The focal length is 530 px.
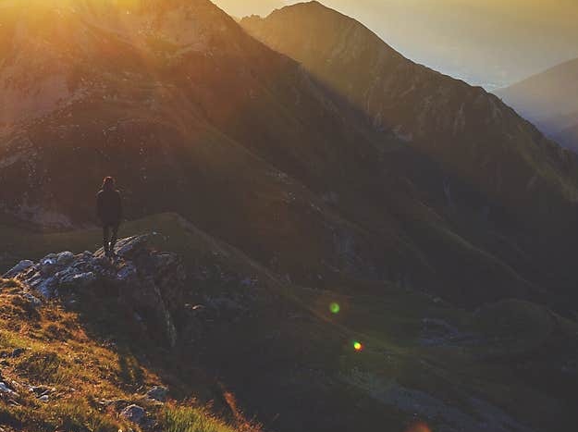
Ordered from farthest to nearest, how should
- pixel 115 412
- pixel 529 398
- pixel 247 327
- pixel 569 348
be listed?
pixel 569 348 → pixel 529 398 → pixel 247 327 → pixel 115 412

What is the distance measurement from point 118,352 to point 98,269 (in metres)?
8.16

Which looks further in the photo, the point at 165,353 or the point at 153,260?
the point at 153,260

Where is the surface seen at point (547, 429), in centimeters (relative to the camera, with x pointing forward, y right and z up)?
(4517, 2072, -1721)

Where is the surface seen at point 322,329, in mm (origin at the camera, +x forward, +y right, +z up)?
(41928, 2521, -8884)

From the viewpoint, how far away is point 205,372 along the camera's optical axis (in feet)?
88.9

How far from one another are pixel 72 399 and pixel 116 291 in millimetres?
13287

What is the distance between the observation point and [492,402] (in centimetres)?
4406

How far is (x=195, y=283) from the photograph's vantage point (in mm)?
39554

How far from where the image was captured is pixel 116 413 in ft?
47.5

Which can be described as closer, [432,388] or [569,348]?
[432,388]

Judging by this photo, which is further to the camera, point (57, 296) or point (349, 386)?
point (349, 386)

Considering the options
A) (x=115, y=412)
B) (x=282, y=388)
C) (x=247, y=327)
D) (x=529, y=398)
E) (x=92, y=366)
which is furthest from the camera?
(x=529, y=398)

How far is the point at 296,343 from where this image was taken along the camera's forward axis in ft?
120

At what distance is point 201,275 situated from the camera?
134 ft

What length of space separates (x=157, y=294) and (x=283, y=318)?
518 inches

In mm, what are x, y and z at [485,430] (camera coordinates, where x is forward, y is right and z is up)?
(38006, 13316, -14690)

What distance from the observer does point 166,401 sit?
16914mm

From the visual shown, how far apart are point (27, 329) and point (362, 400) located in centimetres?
2056

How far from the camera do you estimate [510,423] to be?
42.0 metres

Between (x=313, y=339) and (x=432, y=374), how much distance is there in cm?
1029

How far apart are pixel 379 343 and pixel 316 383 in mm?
17728

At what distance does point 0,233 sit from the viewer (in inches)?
2177
